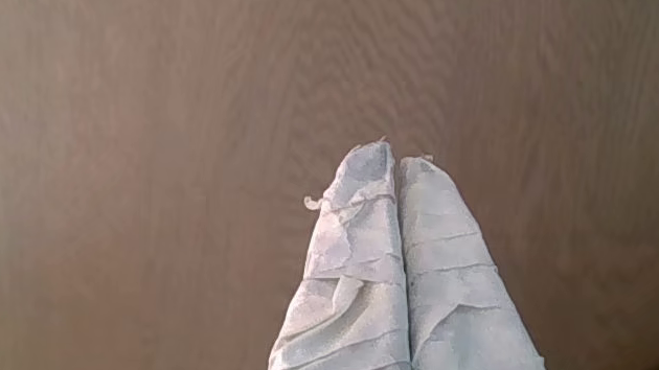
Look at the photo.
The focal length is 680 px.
What's the distance to pixel (168, 279) from the camera position?
65.8 cm
How far is pixel (470, 53) from where the picture was taken?
58.6 cm
i need the depth for pixel (242, 354)
65.5 cm
